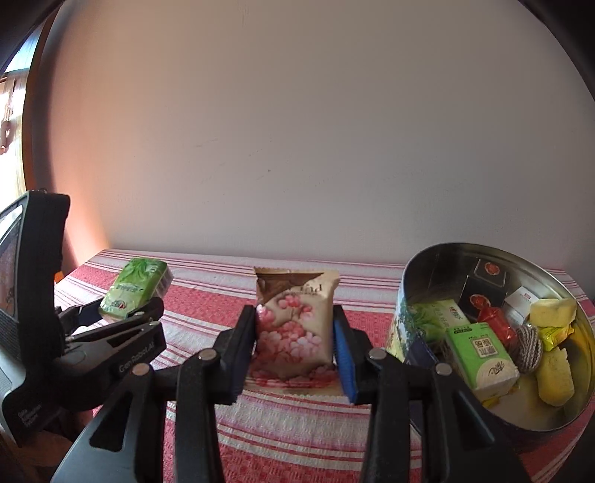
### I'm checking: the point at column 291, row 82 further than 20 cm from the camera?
yep

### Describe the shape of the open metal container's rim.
The rim is round.

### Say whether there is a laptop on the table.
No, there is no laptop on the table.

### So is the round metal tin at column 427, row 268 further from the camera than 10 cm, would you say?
yep

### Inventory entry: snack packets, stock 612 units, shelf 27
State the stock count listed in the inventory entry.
612 units

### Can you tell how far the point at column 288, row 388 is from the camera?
9 cm

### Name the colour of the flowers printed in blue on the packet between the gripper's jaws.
They're pink, not blue.

